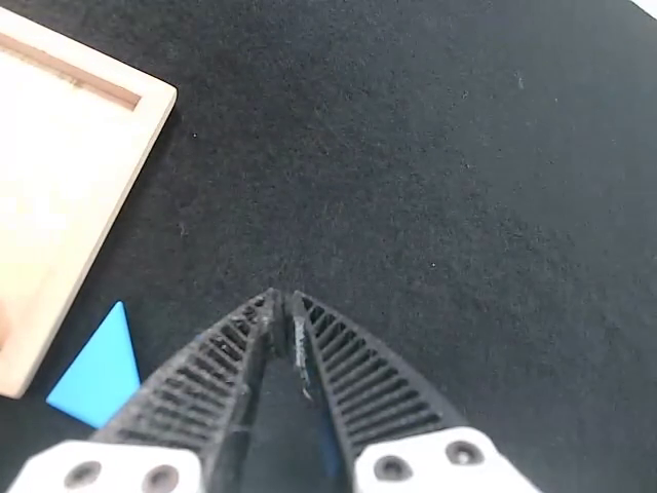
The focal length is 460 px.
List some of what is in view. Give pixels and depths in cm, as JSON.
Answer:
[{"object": "tray", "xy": [62, 155], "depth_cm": 16.5}]

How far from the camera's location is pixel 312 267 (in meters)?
0.184

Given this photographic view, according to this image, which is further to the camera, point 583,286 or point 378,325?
point 583,286

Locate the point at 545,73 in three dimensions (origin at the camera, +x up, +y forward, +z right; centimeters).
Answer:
(10.0, 28.3, 13.4)

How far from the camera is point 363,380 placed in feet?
0.311

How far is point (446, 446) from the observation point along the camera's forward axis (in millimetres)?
78

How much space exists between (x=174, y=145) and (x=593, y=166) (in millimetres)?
229

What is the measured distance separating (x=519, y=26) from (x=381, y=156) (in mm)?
153

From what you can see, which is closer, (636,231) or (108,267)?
(108,267)

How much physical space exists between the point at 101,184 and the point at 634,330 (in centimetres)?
25.2

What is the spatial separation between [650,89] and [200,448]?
0.368 metres

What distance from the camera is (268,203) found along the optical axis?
187mm

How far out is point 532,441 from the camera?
0.191 meters

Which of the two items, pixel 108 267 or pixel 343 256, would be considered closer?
pixel 108 267

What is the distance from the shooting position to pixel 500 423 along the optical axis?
0.189m

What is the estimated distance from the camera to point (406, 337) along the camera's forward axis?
188 mm

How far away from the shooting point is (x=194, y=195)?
17.7 centimetres

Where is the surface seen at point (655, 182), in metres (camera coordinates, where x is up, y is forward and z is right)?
(0.035, 0.283, 0.202)
